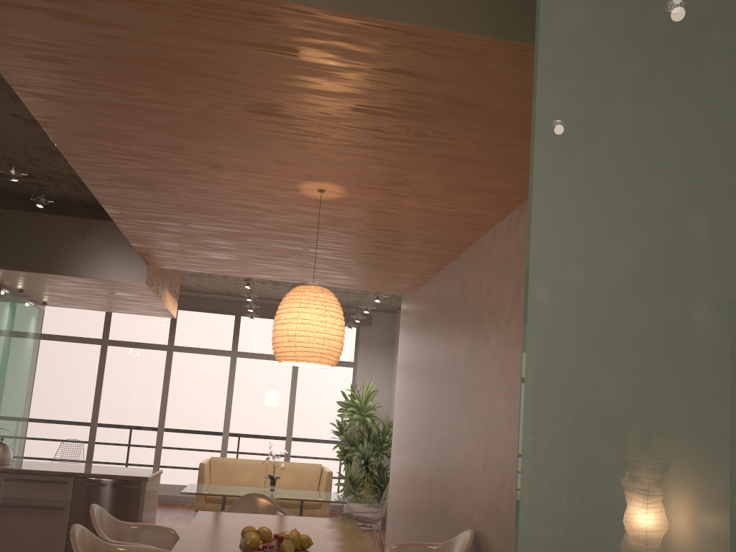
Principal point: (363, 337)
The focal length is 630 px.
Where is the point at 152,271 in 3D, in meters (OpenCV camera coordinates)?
(-2.10, -0.66, 6.32)

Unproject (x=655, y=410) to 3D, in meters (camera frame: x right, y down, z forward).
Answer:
(0.44, 0.11, 0.95)

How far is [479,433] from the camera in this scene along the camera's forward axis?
4041mm

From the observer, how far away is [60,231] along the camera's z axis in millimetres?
5990

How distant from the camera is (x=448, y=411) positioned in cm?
475

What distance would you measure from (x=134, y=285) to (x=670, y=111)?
5.82 metres

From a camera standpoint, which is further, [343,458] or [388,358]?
[388,358]

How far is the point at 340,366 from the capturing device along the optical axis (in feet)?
35.1

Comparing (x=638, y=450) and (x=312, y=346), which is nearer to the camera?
(x=638, y=450)

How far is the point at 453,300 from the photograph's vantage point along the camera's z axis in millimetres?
4895

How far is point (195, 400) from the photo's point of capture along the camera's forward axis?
33.7 ft

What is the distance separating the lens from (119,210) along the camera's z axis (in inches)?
174

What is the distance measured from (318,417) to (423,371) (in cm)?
517

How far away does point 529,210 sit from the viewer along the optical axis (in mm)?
971

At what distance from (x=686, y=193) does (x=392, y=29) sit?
1482 mm

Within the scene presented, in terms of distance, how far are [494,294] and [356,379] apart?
6843mm

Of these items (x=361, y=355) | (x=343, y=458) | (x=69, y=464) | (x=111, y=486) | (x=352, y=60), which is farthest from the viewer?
(x=361, y=355)

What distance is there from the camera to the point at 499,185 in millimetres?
3440

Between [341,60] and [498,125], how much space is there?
2.60ft

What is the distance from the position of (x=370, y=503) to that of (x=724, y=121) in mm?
9089

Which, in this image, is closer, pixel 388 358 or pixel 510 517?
pixel 510 517

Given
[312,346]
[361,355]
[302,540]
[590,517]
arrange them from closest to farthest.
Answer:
[590,517] < [302,540] < [312,346] < [361,355]

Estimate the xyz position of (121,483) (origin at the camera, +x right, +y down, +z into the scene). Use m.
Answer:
(-1.95, 1.18, 5.12)
